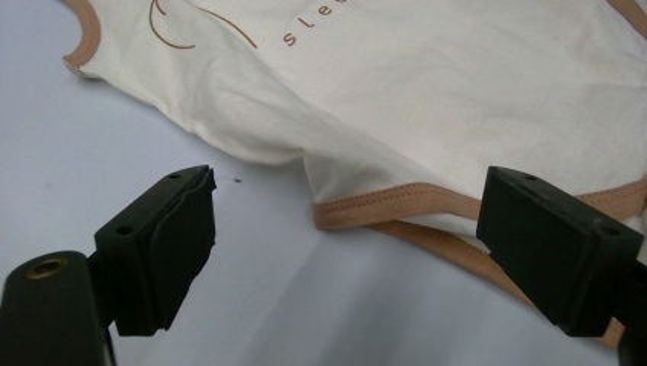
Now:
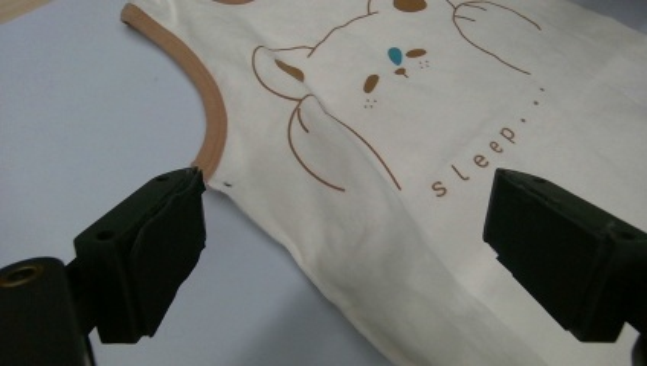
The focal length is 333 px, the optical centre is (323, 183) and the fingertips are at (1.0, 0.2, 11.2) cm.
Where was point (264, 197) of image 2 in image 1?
[135, 73]
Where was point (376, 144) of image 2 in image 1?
[228, 15]
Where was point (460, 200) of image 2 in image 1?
[307, 43]
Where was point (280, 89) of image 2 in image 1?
out of view
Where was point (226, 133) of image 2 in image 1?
[100, 35]
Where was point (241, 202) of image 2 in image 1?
[117, 82]
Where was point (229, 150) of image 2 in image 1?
[104, 48]
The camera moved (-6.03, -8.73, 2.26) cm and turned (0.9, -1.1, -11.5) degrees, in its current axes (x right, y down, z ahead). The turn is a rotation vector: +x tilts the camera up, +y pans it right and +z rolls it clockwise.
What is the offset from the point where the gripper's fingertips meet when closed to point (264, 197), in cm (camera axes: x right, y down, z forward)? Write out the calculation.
Same point in image 1: (135, 73)
Lens distortion: small
Corrected for the turn = (135, 73) rotated by (-0.9, 1.1, 11.5) degrees = (169, 46)
Parallax in y = 46 − 197 = -151 px
Pixels from centre = 46 − 183 = -137 px
Depth = (focal length × move down − pixels from centre × move ahead) ÷ parallax = (333 × (-8.73) − (-137) × 2.26) ÷ (-151) = (-2907.09 − (-309.62)) ÷ (-151) = -2597.47 ÷ (-151) = 17.2 cm
Right of the camera = (x − centre x) × depth ÷ focal length = (264 − 323) × 17.2 ÷ 333 = -3.0 cm
Down from the camera = (y − centre y) × depth ÷ focal length = (197 − 183) × 17.2 ÷ 333 = 0.7 cm
From the fingertips = (right, down, depth) − fingertips = (-3.0, 0.7, 17.2) − (1.0, 0.2, 11.2) = (-4.0, 0.5, 6.0) cm
Would the fingertips close on that exact spot? no
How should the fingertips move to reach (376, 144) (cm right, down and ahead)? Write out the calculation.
Same point in image 1: (228, 15)
Lens distortion: small
Corrected for the turn = (228, 15) rotated by (-0.9, 1.1, 11.5) degrees = (270, 7)
Parallax in y = 7 − 144 = -137 px
Pixels from centre = 7 − 183 = -176 px
Depth = (focal length × move down − pixels from centre × move ahead) ÷ parallax = (333 × (-8.73) − (-176) × 2.26) ÷ (-137) = (-2907.09 − (-397.76)) ÷ (-137) = -2509.33 ÷ (-137) = 18.3 cm
Right of the camera = (x − centre x) × depth ÷ focal length = (376 − 323) × 18.3 ÷ 333 = 2.9 cm
Down from the camera = (y − centre y) × depth ÷ focal length = (144 − 183) × 18.3 ÷ 333 = -2.1 cm
From the fingertips = (right, down, depth) − fingertips = (2.9, -2.1, 18.3) − (1.0, 0.2, 11.2) = (1.9, -2.3, 7.1) cm
Would the fingertips close on that exact spot? no
